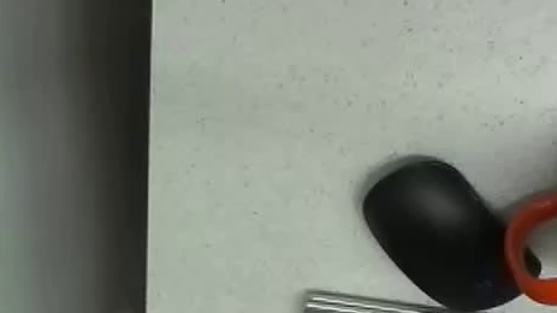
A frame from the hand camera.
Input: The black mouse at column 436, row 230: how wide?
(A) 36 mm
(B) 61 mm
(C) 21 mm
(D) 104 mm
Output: B
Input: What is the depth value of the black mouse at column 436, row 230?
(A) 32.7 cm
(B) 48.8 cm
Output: B
